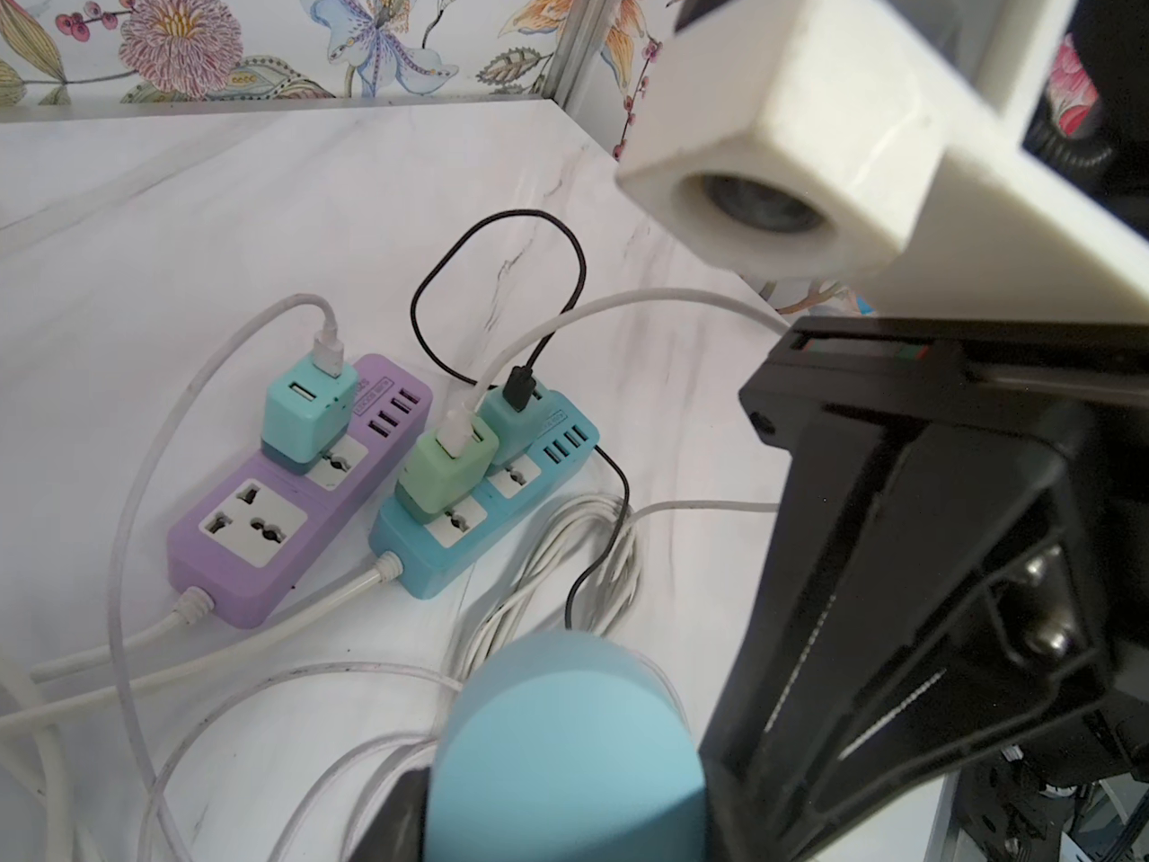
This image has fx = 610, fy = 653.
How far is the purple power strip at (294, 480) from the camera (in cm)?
28.5
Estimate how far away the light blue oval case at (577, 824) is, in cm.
8.1
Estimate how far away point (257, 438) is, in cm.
33.4
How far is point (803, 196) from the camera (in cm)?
7.1
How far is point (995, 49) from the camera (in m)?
0.074
